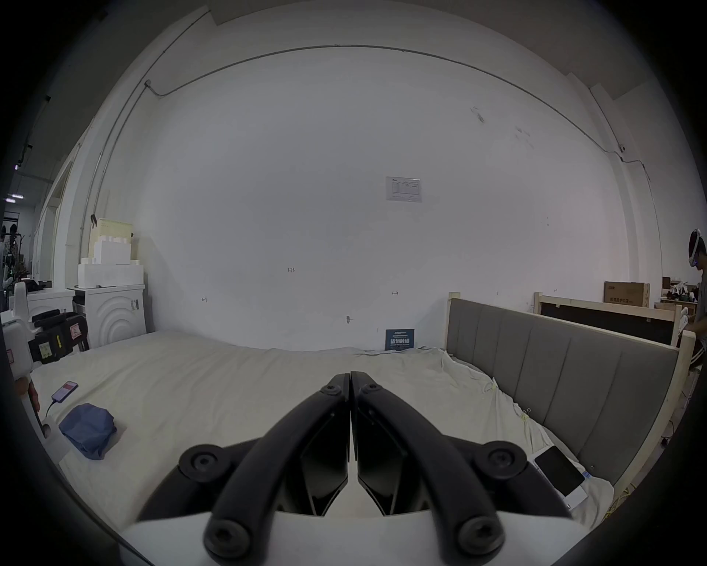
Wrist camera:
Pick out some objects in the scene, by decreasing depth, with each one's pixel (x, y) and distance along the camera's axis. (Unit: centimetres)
dark blue sign: [401, 339]; 122.0 cm
white paper notice: [404, 189]; 119.0 cm

